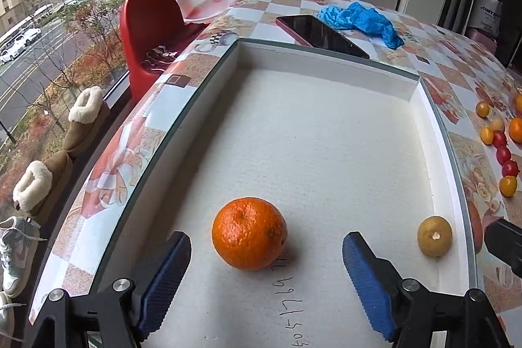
[request] If the orange at x=249, y=234 gets picked up only if it is not closer to the camera than the phone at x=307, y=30, does the orange at x=249, y=234 get picked up?
[reply] no
[request] Which side of the photo, top or bottom, should a crop start from so that the phone disappears before the orange at x=249, y=234?
[reply] top
[request] With pixel rows counted downward from the top edge, which has the larger row number, the orange at x=249, y=234 or the phone?
[reply] the orange
